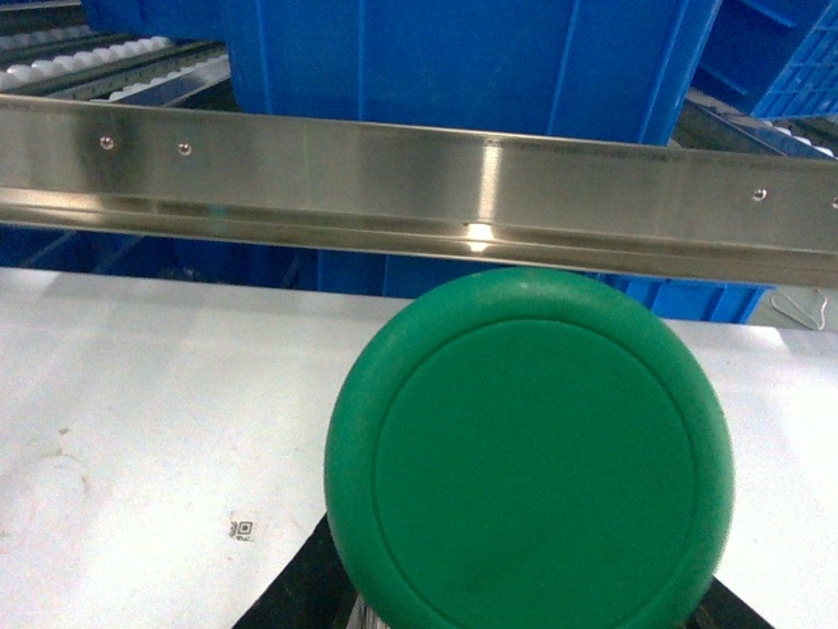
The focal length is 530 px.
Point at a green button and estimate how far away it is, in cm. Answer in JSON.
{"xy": [524, 452], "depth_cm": 6.4}
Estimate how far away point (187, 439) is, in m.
0.37
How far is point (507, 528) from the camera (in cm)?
6.4
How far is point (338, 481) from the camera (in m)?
0.06
